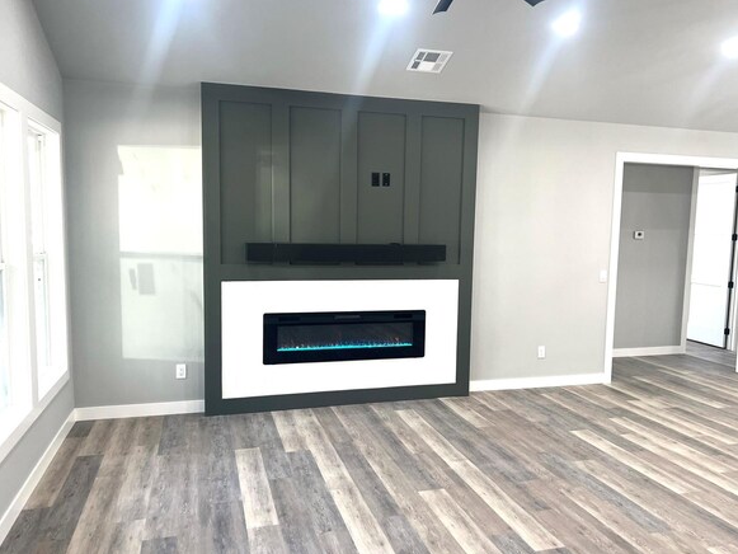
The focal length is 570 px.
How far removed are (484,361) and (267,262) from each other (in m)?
2.28

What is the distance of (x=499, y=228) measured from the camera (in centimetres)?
531

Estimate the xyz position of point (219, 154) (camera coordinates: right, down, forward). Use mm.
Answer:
(-1163, -952, 4455)

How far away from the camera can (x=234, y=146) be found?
14.8 ft

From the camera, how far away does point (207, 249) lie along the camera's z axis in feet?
14.7

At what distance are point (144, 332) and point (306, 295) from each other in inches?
51.7

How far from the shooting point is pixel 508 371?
17.9ft

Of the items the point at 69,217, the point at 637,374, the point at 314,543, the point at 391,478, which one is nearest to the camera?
the point at 314,543

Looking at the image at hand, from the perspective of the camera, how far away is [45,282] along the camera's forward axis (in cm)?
412

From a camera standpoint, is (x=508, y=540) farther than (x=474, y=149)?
No

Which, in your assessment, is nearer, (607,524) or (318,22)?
(607,524)

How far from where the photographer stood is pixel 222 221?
14.8 feet

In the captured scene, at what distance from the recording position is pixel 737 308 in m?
7.20

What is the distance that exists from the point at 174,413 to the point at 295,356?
3.50ft

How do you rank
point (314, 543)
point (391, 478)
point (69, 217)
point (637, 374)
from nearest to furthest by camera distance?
point (314, 543) → point (391, 478) → point (69, 217) → point (637, 374)

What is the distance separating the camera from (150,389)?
4.59m

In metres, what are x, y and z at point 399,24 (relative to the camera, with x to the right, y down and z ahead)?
(0.21, -1.69, 3.81)

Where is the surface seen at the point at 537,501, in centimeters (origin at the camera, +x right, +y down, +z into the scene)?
(97, 129, 322)

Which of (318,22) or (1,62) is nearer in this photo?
(1,62)

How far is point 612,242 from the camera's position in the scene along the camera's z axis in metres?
5.62

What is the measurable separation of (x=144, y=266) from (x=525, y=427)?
326 centimetres

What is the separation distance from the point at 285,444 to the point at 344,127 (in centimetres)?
255

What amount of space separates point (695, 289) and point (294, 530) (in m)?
7.18
